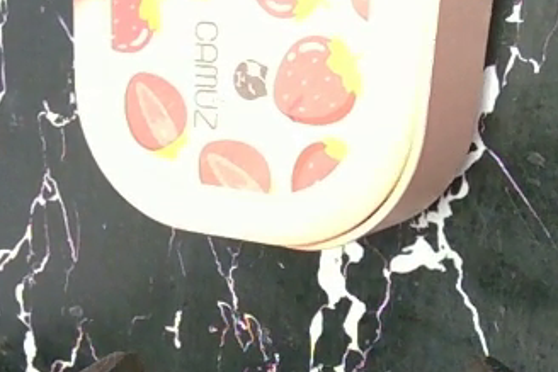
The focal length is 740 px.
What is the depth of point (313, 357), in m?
0.265
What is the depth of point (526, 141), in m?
0.209
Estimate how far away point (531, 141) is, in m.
0.208
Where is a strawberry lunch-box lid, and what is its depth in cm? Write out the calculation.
Pixel: (261, 56)
Endpoints: (75, 58), (482, 58)
Span in the image = 482 - 75 = 407 px
Physical span ≈ 11.4 cm
Distance from the camera = focal length · physical span / span in the image = 740 · 11.4 / 407 = 20.7 cm
